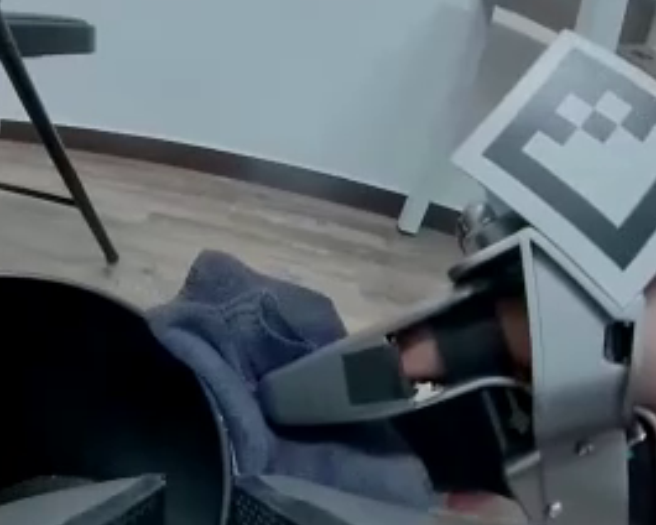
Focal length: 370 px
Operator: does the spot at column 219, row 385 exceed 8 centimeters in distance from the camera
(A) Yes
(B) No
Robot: (A)
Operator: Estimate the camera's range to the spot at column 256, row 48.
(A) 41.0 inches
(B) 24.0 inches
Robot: (A)
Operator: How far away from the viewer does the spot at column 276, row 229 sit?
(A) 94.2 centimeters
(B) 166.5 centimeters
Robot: (A)
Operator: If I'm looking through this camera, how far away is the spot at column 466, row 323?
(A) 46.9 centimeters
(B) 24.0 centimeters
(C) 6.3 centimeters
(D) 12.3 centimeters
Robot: (D)
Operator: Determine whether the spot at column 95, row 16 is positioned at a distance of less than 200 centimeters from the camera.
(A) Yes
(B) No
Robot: (A)
